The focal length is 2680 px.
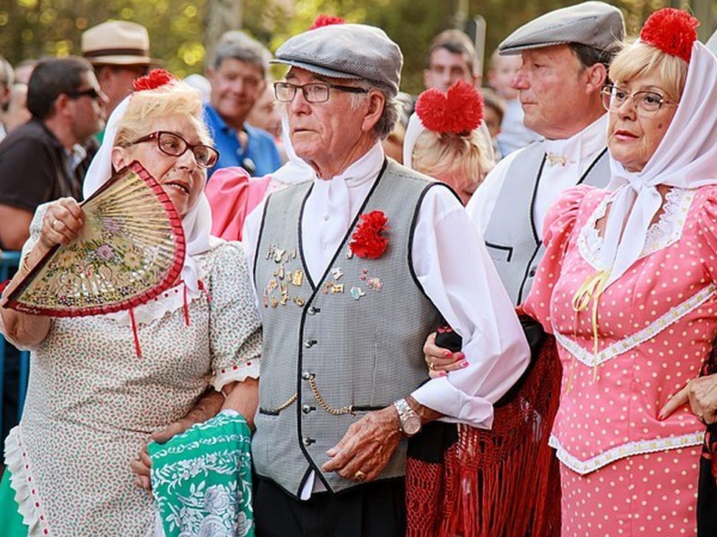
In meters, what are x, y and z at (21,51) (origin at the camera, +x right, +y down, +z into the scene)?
(-6.20, -3.99, 49.55)

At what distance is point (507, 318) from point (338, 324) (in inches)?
19.3

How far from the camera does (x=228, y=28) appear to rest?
29.8 m

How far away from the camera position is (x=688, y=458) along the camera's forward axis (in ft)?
23.0

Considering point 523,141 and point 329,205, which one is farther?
point 523,141

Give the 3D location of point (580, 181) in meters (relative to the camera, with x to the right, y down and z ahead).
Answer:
(0.75, -0.29, 9.04)

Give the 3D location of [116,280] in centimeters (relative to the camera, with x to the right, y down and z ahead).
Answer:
(-69, 4, 770)

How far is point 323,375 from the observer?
7577mm

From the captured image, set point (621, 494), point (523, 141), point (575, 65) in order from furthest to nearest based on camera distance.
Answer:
1. point (523, 141)
2. point (575, 65)
3. point (621, 494)

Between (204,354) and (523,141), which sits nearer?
(204,354)

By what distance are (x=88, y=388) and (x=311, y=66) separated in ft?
3.77

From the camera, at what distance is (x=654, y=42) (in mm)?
7308

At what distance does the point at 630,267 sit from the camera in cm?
720

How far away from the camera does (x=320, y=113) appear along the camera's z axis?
7.84m

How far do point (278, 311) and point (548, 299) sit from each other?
788mm

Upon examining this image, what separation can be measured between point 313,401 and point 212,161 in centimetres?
102

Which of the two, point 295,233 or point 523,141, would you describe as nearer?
point 295,233

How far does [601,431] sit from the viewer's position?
715cm

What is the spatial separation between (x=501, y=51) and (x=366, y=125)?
1618mm

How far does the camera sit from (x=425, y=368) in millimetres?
7701

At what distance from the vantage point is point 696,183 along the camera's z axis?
23.6ft

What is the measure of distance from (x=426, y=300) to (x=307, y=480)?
62 cm

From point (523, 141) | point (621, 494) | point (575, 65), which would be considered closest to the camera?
point (621, 494)
